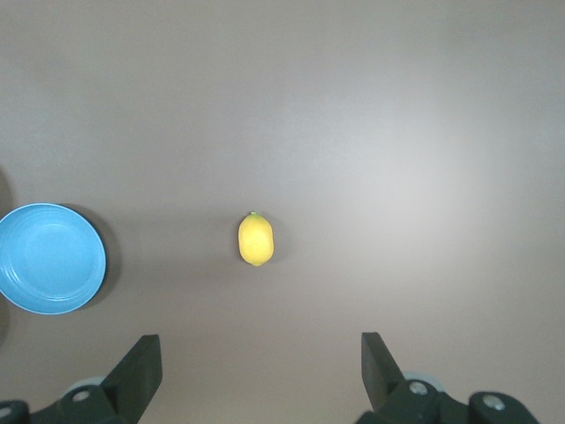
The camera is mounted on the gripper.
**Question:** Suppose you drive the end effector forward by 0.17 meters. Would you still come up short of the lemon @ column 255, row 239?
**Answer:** yes

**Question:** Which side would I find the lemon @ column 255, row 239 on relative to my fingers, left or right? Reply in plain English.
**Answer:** Left, no doubt.

